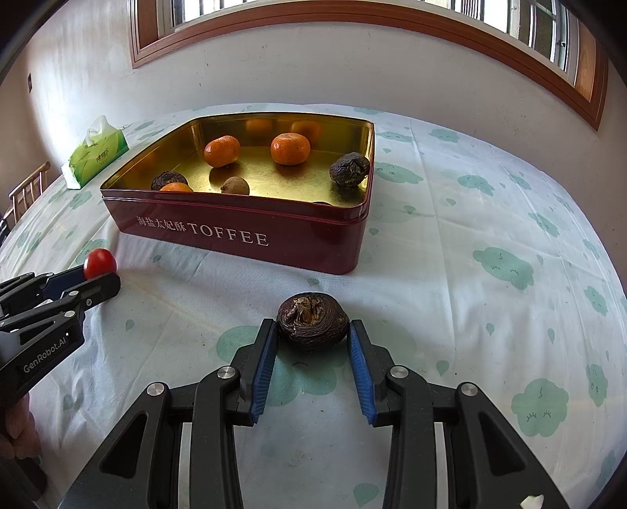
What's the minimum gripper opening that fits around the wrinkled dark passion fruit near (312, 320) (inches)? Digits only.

1.2

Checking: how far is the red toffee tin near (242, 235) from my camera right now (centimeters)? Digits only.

14.6

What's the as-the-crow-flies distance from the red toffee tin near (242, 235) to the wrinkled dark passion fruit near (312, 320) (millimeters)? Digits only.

71

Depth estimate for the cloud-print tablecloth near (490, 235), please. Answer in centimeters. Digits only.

18.5

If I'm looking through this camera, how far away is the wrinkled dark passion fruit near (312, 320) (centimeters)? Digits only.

11.3

